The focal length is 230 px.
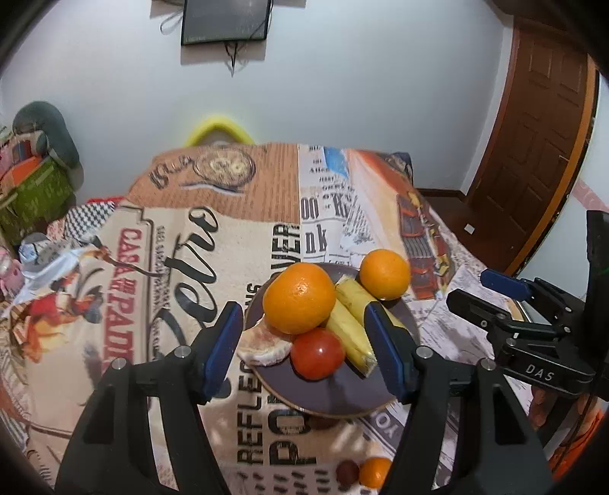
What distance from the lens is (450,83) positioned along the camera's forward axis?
3.612 feet

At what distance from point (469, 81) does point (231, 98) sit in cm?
166.5

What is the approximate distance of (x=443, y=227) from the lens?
0.441m

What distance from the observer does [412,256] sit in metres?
0.347

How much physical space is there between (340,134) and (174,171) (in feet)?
3.610

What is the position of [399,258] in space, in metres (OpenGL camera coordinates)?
(0.112, -0.015, -0.263)

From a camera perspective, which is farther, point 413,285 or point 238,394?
point 413,285

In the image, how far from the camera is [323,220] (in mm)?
380

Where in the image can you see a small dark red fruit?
[347,472]

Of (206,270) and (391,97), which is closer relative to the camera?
(206,270)

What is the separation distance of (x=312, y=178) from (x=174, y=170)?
0.276 meters

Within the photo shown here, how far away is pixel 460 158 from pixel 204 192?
6.794 ft

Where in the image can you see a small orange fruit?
(375,472)

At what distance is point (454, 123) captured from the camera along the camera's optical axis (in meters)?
1.343

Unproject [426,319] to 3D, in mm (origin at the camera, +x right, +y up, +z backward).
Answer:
(159, -96, -266)

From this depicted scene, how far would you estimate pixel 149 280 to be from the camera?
0.836ft

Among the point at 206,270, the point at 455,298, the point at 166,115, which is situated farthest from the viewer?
the point at 166,115

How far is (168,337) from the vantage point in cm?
20.2

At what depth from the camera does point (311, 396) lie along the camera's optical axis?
18.0 centimetres
